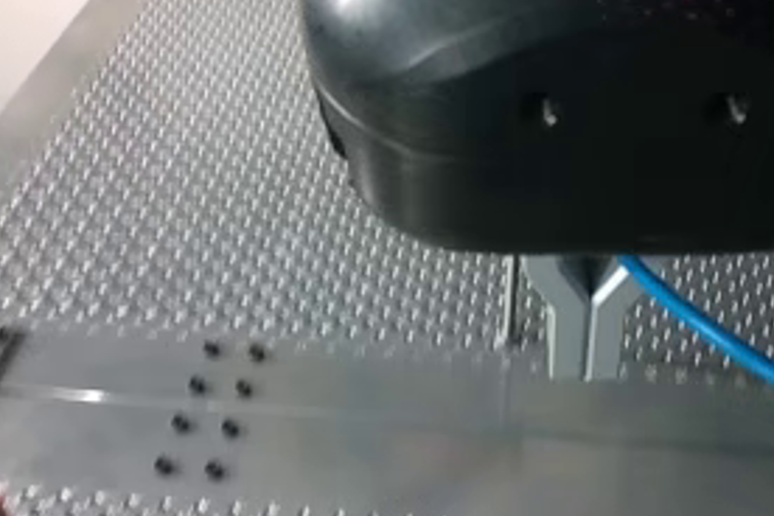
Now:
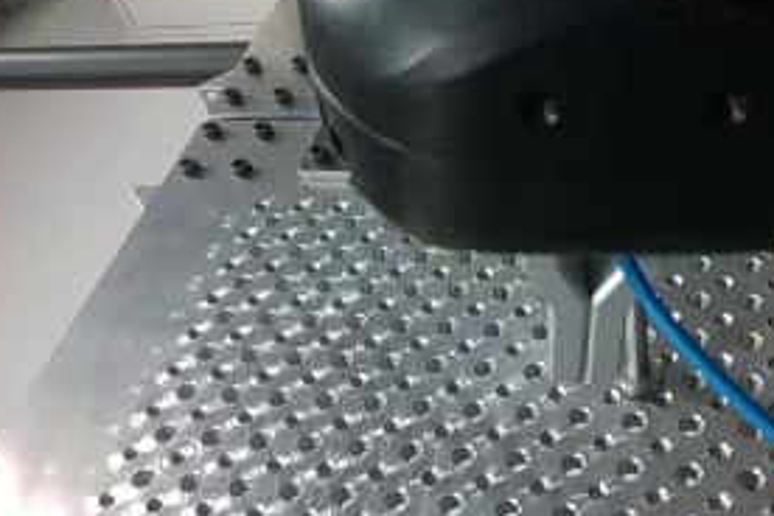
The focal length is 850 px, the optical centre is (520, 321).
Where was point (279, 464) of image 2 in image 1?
out of view
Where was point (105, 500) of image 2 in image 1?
out of view
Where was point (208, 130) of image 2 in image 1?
out of view
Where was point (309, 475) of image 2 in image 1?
out of view
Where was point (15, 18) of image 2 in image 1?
out of view
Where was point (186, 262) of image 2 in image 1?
out of view
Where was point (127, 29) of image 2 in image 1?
out of view
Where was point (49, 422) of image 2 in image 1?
out of view
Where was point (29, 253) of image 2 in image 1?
out of view
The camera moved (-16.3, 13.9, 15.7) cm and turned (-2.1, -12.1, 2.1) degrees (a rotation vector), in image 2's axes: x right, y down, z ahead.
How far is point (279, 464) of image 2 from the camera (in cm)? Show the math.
In image 1: out of view, so can't triangulate
Depth ≈ 31.9 cm
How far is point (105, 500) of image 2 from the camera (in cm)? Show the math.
In image 1: out of view, so can't triangulate
Depth ≈ 31.7 cm
